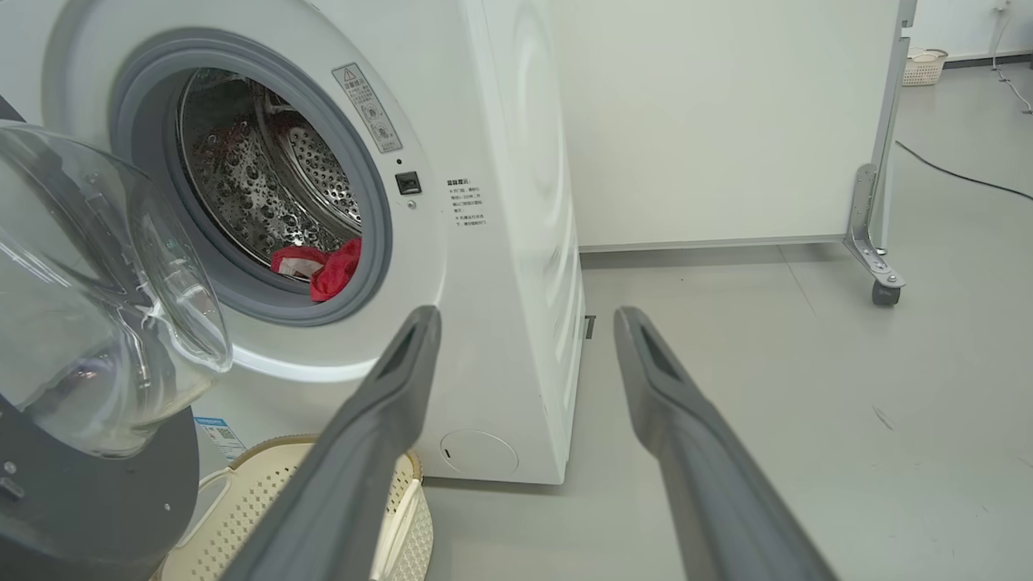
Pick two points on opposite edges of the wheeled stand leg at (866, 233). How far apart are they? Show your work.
Physical size: about 25.3 cm
Opposite edges: (855, 184), (884, 304)
Apparent size = sqrt((884 - 855)^2 + (304 - 184)^2) = 123 px
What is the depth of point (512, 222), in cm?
41.8
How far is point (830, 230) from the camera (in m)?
0.957
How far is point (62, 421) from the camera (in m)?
0.274
